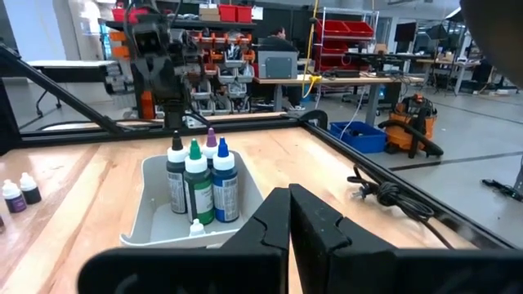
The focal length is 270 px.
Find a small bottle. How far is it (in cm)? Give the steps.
Position in the image: (28, 184)
Endpoints: (23, 172), (34, 203)
Apparent size = sqrt((34 - 23)^2 + (203 - 172)^2) = 33 px
Actual size ≈ 4.9 cm
Depth = focal length * actual size / apparent size = 270 * 4.9 / 33 = 40.1 cm
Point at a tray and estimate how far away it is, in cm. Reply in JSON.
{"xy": [160, 227], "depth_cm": 35.5}
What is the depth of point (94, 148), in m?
0.612
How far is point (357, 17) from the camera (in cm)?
448.5
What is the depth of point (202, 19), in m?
2.068
